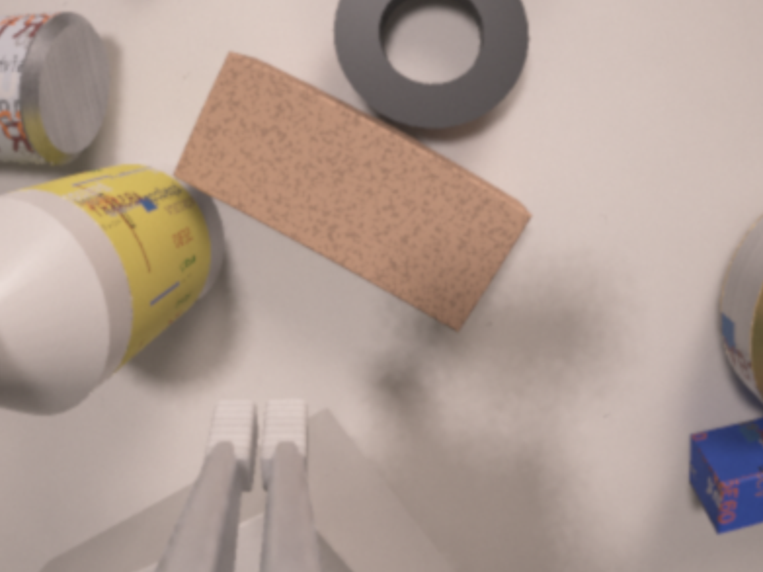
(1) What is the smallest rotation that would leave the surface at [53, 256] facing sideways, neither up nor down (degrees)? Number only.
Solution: 34
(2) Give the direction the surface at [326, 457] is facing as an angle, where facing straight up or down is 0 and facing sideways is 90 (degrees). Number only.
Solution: 90
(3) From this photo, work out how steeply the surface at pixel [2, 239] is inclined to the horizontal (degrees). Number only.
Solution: 56
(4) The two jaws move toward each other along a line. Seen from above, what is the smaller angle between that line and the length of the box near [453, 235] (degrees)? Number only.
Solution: 28
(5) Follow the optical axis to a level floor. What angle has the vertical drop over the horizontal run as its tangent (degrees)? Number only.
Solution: 73
